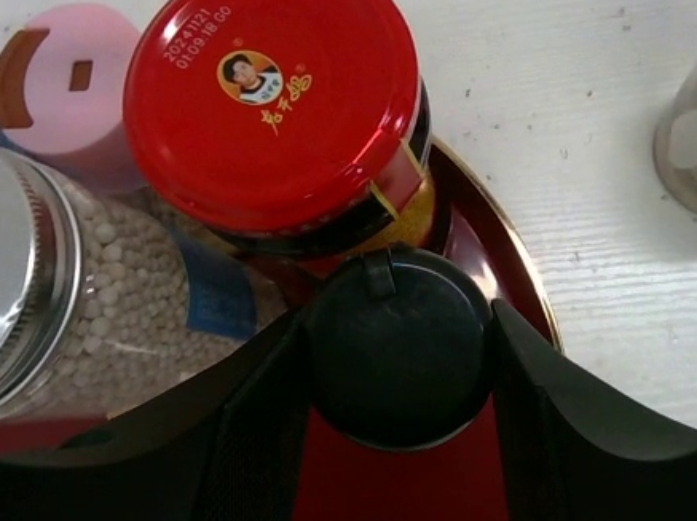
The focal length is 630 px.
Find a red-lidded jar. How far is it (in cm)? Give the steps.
Pixel: (279, 110)
Edge pixels: (131, 143), (420, 77)
Size in the image = √((420 - 131)² + (143 - 77)²) = 296 px
Actual size ≈ 6.3 cm
Distance from the camera = focal length × actual size / size in the image = 630 × 6.3 / 296 = 13.4 cm
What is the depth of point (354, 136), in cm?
12.8
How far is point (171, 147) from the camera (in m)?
0.131
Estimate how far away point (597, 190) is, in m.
0.262
